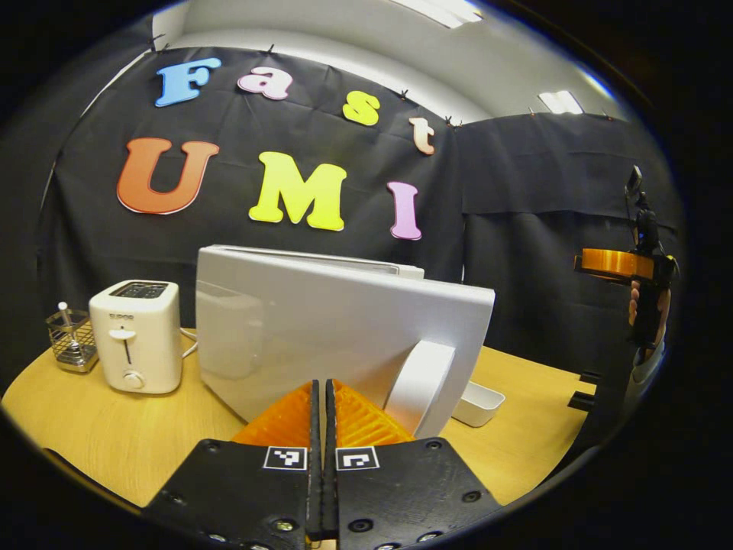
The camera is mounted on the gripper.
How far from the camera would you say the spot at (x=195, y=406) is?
about 0.206 m
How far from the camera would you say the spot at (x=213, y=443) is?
about 0.053 m
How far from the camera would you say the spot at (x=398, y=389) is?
about 0.107 m
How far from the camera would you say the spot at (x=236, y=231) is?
about 0.623 m
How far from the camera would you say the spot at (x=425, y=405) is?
about 0.100 m
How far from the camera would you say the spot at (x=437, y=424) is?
about 0.124 m
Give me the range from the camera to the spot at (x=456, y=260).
about 1.188 m
